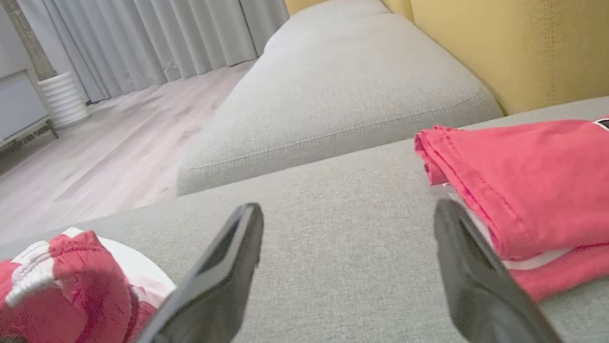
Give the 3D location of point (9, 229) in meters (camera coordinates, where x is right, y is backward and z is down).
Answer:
(-1.138, -1.724, 0.225)

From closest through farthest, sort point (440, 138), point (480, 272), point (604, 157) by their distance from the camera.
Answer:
point (480, 272) → point (604, 157) → point (440, 138)

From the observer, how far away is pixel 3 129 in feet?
8.710

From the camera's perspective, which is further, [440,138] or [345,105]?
[345,105]

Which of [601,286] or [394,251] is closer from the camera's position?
[601,286]

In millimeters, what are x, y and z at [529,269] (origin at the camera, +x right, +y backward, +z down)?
(123, -221, 54)

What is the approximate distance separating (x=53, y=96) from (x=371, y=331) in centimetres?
357.0

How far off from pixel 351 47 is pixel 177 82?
3.093 m

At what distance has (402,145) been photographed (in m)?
0.458

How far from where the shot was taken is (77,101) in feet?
11.214

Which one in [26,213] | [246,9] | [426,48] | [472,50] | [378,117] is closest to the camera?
[378,117]

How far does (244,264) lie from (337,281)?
191mm

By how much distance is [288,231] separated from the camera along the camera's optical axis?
13.53 inches

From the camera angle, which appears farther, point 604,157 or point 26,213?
point 26,213

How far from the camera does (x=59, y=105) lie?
10.703 ft

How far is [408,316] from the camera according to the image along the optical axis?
23.3 centimetres

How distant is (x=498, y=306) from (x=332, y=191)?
317 millimetres

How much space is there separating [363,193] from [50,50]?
13.436 feet

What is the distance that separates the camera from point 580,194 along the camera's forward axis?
23.7 cm

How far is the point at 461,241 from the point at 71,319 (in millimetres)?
189

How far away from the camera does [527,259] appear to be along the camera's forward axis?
224 mm

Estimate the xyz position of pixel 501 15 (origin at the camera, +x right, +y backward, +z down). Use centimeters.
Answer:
(29.5, -61.7, -23.5)

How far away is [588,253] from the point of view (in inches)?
8.56
